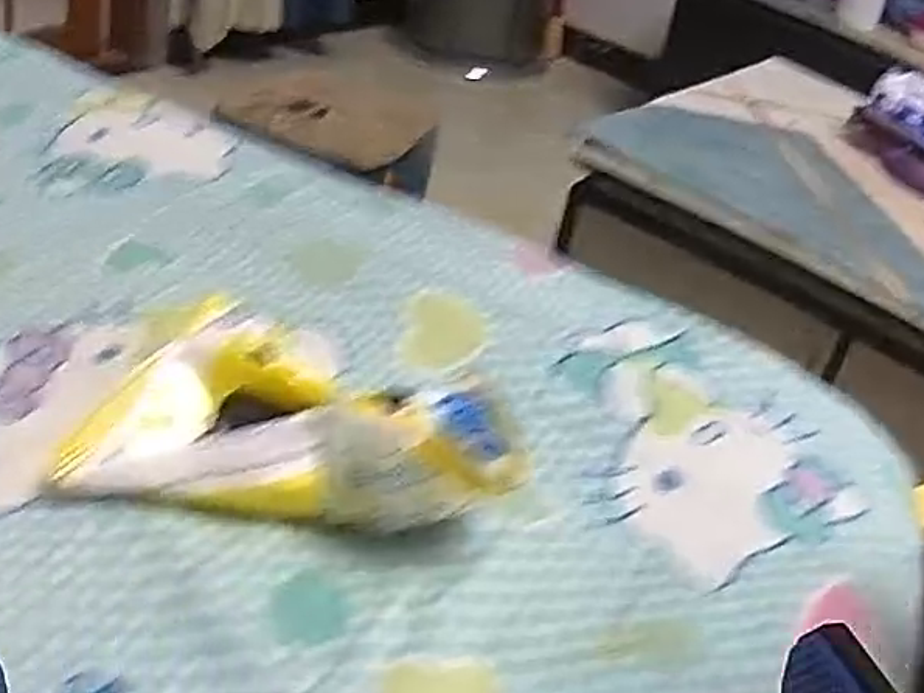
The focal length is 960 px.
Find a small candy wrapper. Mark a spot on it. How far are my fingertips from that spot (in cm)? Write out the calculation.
Where the fingertips would meet: pixel (381, 642), depth ≈ 13.1 cm
Small candy wrapper: pixel (215, 421), depth ≈ 24.7 cm
Ahead = object depth - fingertip depth = 24.7 - 13.1 = 11.6 cm
Right of the fingertips ≈ -4.4 cm
Down from the fingertips ≈ -2.7 cm
Straight-line distance = √(ahead² + right² + down²) = √(11.6² + (-4.4)² + (-2.7)²) = 12.7 cm
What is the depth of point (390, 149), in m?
1.30
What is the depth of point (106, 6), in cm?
204.4
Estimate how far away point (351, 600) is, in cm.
22.7
